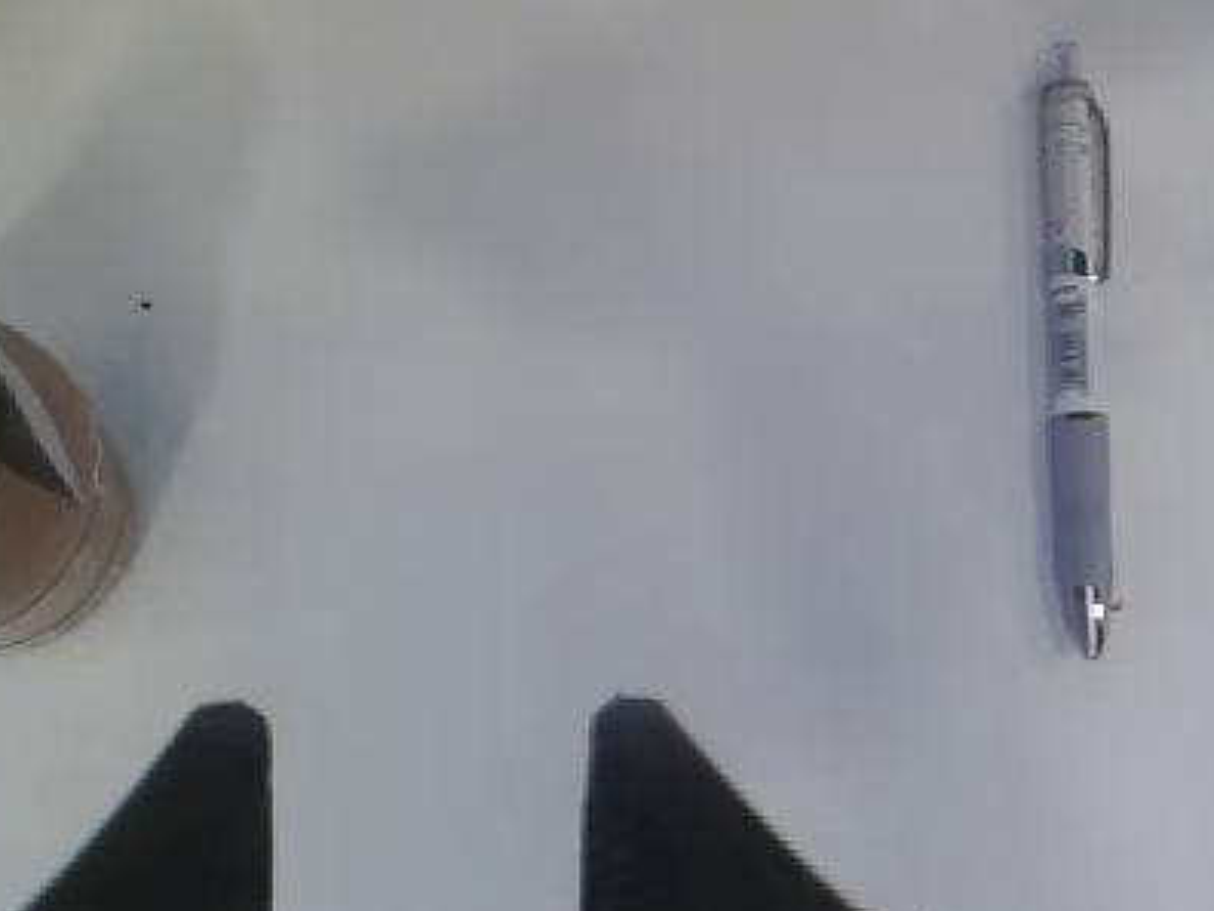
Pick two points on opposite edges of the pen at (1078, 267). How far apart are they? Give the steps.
Actual span ~ 15.1 cm
Edges: (1072, 44), (1090, 657)
Span in pixels = sqrt((1090 - 1072)**2 + (657 - 44)**2) = 613 px
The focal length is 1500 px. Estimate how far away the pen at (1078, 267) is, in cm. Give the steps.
Depth = focal length * actual span / span in pixels = 1500 * 15.1 / 613 = 36.9 cm
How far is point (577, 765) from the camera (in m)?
0.34
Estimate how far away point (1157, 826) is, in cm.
33.8
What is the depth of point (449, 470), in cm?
34.9
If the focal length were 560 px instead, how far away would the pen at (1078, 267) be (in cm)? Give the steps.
Depth = focal length * actual span / span in pixels = 560 * 15.1 / 613 = 13.8 cm
